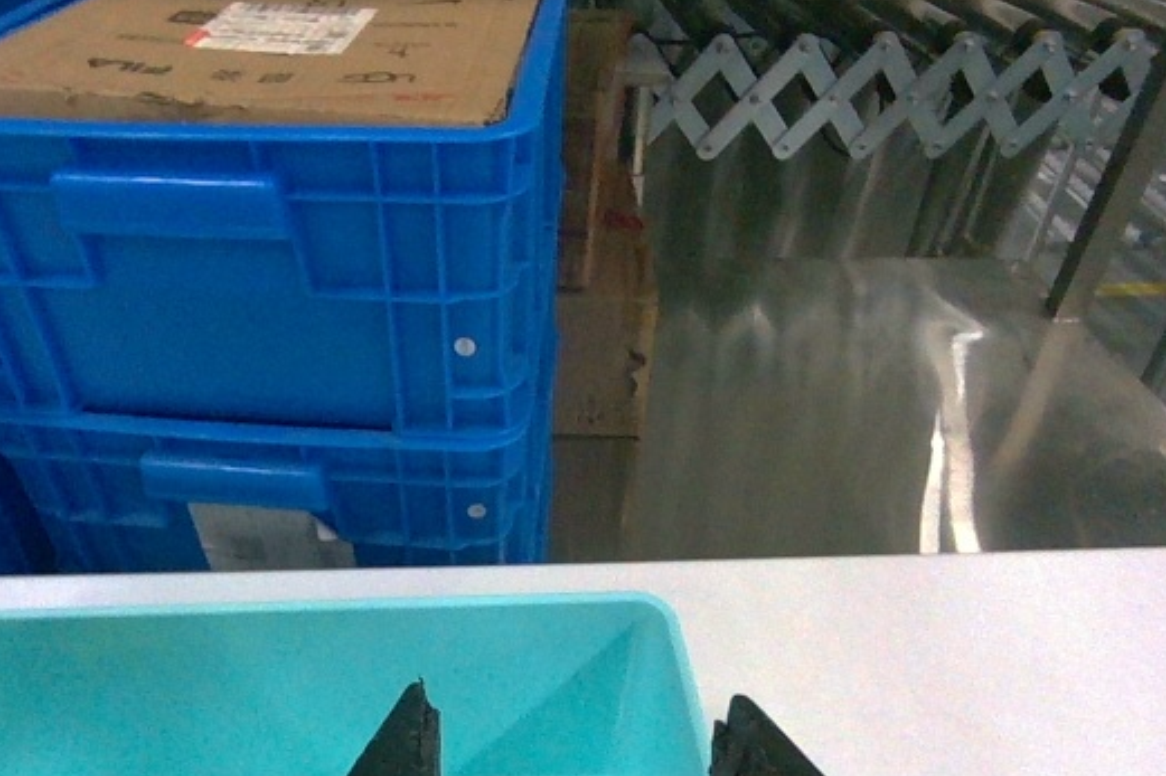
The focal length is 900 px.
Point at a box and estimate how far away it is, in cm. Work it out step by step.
Pixel: (236, 41)
Edges: (1, 41), (524, 41)
Span in the image = 524 - 1 = 523 px
Actual span: about 28.6 cm
Depth = focal length * actual span / span in the image = 900 * 28.6 / 523 = 49.2 cm
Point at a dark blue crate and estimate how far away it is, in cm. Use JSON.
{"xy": [325, 276], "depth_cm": 42.6}
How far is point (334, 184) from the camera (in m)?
0.396
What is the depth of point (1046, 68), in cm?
120.3
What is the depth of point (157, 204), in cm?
39.7
